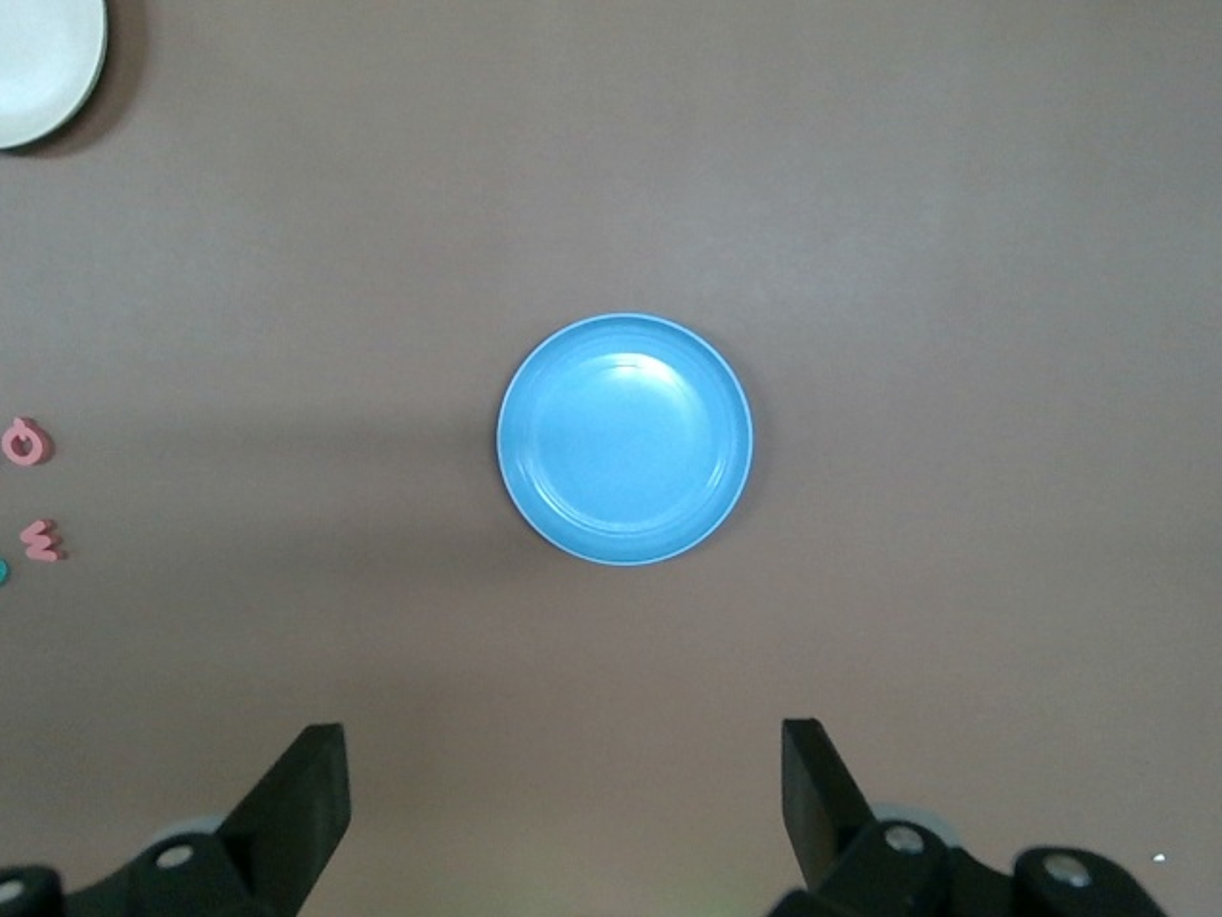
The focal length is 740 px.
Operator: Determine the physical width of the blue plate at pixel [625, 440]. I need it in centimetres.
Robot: ~19.8 cm
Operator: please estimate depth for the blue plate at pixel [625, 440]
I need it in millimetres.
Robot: ~589 mm
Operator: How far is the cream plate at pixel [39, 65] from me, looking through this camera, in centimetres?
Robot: ~55.0 cm
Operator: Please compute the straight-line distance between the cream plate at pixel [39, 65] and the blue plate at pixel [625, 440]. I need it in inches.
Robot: ~20.6 in
